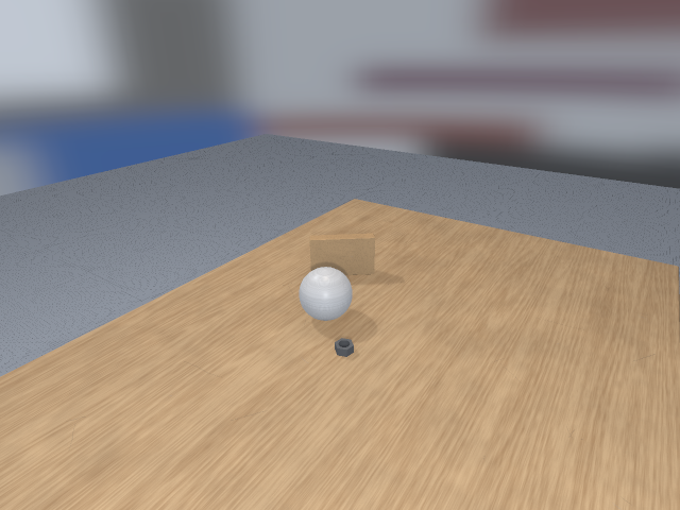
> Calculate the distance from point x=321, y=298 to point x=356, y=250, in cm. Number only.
14.6
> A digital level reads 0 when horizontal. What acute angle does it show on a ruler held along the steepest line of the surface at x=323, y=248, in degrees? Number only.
90
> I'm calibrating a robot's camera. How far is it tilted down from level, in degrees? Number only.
26
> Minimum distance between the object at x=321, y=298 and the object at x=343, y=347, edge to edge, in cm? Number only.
3.4
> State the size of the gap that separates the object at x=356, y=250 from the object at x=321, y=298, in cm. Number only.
7.2
